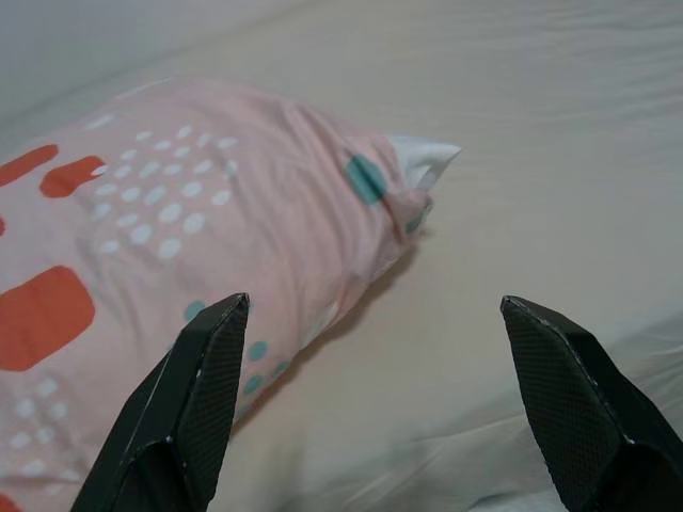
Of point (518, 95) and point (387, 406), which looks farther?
point (518, 95)

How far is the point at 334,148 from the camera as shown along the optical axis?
0.307 metres

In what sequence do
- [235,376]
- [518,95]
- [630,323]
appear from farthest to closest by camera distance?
[518,95], [630,323], [235,376]

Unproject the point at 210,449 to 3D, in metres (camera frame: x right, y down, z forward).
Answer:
(-0.025, 0.037, 0.081)

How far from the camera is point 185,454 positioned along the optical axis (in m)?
0.069

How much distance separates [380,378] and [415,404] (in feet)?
0.106

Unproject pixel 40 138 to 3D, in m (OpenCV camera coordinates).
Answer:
(-0.282, -0.106, 0.399)

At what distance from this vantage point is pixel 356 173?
29.9cm

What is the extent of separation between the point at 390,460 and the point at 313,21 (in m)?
0.775

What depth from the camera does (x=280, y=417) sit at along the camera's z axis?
31.5 cm

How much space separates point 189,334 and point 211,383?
11 mm

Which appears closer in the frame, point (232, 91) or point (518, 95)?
point (232, 91)

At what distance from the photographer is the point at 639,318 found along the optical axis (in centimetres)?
35.9

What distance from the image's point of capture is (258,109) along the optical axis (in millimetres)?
343

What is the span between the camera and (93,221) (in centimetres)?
29.2

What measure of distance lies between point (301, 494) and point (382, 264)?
16.9cm

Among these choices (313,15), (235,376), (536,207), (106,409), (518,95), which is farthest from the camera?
(313,15)

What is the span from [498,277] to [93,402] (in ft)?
1.069

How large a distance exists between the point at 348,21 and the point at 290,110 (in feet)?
1.820

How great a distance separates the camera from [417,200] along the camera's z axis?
0.303 metres

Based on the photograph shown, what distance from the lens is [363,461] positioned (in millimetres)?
303

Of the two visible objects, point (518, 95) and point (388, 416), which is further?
point (518, 95)

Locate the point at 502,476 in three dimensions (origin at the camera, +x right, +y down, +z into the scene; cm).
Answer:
(12.8, 18.1, 34.7)
